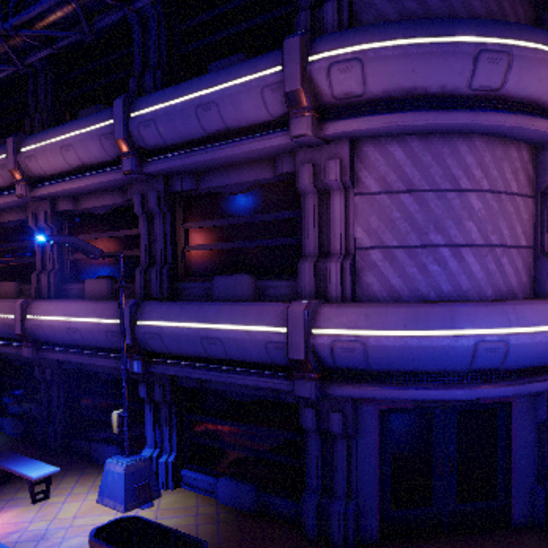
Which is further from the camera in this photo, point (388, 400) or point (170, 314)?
point (170, 314)

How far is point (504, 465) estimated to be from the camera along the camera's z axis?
986 cm

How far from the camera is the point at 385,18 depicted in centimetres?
933

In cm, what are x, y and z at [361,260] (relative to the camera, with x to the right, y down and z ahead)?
(165, -22, 940)

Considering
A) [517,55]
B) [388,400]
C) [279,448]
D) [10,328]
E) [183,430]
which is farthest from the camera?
[10,328]

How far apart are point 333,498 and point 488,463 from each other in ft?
10.8

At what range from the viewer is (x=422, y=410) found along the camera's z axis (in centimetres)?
966

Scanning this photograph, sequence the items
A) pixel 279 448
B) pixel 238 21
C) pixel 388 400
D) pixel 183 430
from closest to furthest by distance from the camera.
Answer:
pixel 388 400 < pixel 279 448 < pixel 238 21 < pixel 183 430

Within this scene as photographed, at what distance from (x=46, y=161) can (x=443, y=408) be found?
11876 millimetres

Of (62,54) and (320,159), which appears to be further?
(62,54)

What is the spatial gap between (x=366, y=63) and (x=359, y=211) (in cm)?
248

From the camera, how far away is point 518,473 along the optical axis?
9809 mm

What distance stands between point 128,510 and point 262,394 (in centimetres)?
402

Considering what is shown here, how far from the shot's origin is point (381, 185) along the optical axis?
9.29 m

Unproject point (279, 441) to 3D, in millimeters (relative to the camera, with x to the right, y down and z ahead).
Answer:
(137, 3712, 10834)

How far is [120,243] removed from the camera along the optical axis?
14.1 metres

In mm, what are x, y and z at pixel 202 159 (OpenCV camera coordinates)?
(-1496, -2380, 10970)

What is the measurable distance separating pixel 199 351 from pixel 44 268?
771 cm

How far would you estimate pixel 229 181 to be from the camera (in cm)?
1154

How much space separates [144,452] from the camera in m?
12.8

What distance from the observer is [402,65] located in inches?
327

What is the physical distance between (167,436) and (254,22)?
9736mm

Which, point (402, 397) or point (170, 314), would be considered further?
point (170, 314)
